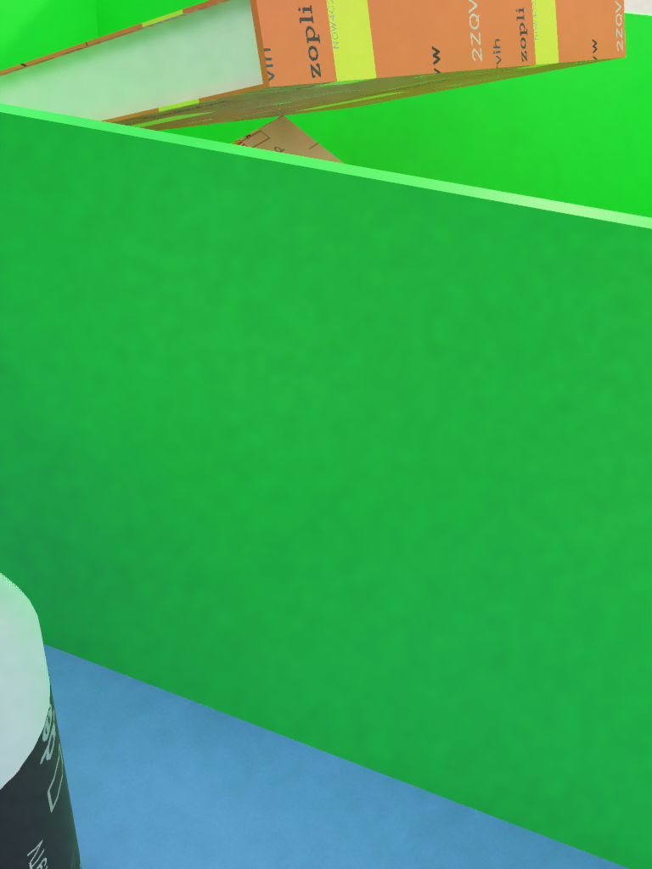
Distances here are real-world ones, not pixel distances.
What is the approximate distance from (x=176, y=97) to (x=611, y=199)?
0.27 meters

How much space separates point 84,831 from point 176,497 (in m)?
0.09

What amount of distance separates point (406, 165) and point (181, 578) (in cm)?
29.8

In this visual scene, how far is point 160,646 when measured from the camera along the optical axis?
26.2 centimetres

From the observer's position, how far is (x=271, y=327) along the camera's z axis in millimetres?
190

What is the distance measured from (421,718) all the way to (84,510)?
0.11m

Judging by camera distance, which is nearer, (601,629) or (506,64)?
(601,629)

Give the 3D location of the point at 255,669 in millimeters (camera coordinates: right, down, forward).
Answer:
(-20, 68, 251)

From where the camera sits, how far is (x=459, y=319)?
6.76 inches

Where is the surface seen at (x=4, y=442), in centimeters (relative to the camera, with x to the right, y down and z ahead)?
(-8.9, 0.2, 24.3)

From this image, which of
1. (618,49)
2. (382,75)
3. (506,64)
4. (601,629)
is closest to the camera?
(601,629)

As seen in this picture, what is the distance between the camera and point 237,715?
10.44 inches

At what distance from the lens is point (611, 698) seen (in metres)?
0.20

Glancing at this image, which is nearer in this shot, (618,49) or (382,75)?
(382,75)

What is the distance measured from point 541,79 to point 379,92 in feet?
0.46

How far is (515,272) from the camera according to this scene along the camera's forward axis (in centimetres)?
16.3

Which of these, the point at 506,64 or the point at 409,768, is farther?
the point at 506,64

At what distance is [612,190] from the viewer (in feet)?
1.41

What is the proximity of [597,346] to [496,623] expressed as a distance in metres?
0.08

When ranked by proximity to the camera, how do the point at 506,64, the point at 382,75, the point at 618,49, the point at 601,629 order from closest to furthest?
the point at 601,629 → the point at 382,75 → the point at 506,64 → the point at 618,49

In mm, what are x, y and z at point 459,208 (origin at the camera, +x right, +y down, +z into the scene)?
(25, -42, 161)

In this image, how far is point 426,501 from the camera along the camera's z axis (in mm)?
197

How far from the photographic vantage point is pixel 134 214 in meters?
0.19
